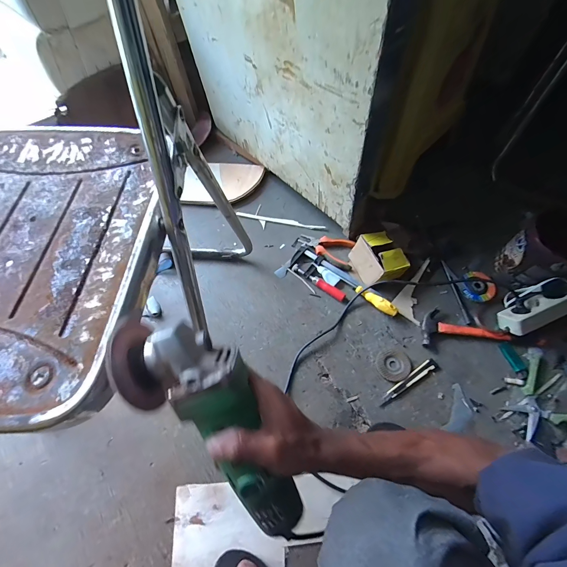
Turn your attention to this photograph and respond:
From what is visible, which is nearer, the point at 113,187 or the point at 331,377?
the point at 113,187

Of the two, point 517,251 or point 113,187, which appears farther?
point 517,251

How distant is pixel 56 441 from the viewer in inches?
24.37

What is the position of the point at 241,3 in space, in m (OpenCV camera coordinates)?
(-0.076, -0.511, 0.539)

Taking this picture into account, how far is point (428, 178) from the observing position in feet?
2.632

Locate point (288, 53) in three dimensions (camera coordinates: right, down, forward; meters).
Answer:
(0.010, -0.411, 0.529)

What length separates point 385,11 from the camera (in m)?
0.364

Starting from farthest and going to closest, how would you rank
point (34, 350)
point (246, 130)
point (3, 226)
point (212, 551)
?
1. point (246, 130)
2. point (212, 551)
3. point (3, 226)
4. point (34, 350)

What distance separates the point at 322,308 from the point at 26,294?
0.558 m

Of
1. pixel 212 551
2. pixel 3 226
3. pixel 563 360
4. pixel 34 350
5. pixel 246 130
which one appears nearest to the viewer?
pixel 34 350

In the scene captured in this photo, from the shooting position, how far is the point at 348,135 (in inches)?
21.43

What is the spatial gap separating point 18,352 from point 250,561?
1.691 feet

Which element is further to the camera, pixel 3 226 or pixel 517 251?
pixel 517 251

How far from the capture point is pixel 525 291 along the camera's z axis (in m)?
0.715

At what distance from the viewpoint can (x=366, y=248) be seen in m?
0.727

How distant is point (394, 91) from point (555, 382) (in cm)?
72.0

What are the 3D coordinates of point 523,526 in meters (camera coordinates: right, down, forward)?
(0.190, 0.192, 0.234)

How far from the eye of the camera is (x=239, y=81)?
69.7 centimetres

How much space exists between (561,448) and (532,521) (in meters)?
0.533

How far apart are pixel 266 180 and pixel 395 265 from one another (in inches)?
17.97

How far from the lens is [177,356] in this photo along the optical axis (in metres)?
0.260

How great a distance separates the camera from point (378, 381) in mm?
652

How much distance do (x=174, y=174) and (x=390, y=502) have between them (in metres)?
0.364
